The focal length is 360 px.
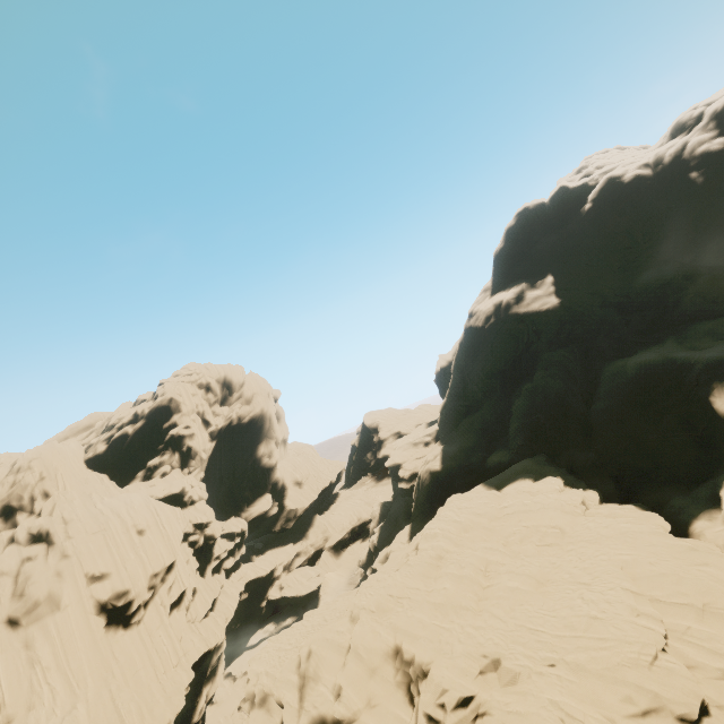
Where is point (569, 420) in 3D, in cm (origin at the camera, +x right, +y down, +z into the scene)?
(2145, 602, 3741)

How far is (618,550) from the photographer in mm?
22172

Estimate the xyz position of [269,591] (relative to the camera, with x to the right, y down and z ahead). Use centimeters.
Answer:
(-1620, 4024, 6359)

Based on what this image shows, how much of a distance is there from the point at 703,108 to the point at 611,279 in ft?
71.3

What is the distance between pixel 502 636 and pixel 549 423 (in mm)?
23159

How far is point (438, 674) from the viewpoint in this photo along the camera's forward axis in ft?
66.1

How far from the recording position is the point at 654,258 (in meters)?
40.2

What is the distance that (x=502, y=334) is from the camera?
1748 inches

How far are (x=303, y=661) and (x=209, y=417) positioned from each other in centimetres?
4523

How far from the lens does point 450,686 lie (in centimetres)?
1931

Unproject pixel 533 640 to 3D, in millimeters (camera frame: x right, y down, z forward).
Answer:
(9202, 14973, 19438)

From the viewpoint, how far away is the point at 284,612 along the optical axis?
61.7 meters

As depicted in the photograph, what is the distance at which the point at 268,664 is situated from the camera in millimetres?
31688

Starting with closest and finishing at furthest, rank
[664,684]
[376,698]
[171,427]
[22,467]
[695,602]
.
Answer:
[664,684]
[695,602]
[376,698]
[22,467]
[171,427]

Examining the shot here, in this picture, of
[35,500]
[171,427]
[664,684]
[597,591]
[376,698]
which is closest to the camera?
[664,684]

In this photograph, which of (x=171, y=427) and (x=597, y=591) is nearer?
(x=597, y=591)

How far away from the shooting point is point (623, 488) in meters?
34.2

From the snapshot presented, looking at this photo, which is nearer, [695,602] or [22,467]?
[695,602]

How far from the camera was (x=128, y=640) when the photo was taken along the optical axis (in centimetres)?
3528

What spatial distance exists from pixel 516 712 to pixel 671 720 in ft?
20.0

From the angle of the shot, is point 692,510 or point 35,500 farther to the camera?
point 35,500

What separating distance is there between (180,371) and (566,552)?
6473 cm

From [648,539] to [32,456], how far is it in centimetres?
6597
